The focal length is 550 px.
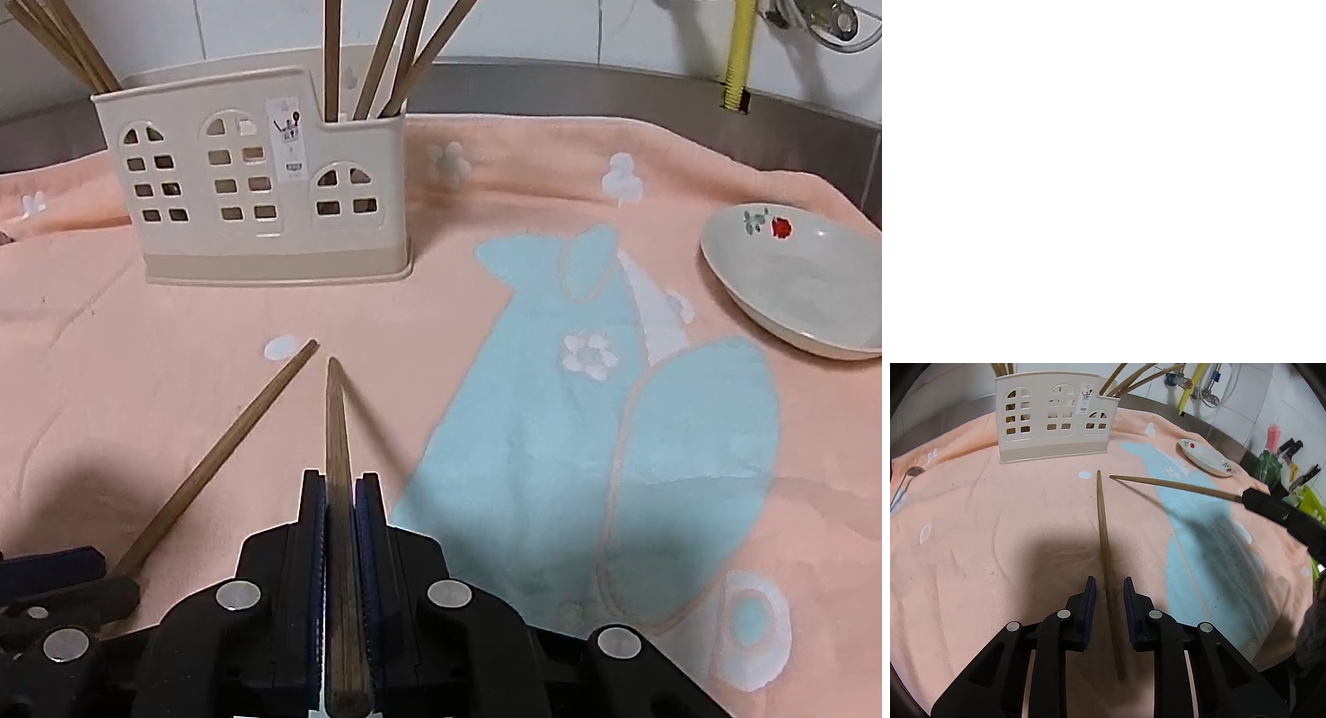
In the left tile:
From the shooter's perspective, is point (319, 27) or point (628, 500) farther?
point (319, 27)

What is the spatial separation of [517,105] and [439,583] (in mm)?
395

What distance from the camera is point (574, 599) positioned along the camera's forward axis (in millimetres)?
193

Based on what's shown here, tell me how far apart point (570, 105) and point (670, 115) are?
87 mm

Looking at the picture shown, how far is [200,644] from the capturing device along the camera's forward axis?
0.209ft

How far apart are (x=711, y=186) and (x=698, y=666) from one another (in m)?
0.364

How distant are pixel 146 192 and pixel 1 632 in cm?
28.3

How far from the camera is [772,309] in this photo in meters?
0.325

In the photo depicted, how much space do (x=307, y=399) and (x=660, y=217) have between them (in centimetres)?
31.5

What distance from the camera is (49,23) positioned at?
0.716 feet

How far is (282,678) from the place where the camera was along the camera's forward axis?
0.065 m

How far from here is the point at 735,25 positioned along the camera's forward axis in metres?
0.351

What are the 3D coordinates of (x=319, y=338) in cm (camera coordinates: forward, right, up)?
(30.8, -6.9, 1.1)

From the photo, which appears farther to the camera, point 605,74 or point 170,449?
point 605,74

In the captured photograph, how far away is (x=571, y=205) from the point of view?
430 millimetres

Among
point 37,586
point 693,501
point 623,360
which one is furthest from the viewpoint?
point 623,360

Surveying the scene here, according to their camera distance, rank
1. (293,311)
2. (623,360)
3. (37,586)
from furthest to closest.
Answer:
(293,311)
(623,360)
(37,586)

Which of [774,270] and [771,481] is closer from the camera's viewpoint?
[771,481]

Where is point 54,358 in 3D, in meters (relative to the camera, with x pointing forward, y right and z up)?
(0.286, -0.240, -0.001)

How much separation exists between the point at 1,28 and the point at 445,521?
1.912 feet

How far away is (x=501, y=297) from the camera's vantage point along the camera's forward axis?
343mm

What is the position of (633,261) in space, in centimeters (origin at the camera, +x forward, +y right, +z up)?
(37.9, 14.1, 6.8)

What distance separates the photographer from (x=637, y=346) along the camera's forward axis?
1.009ft
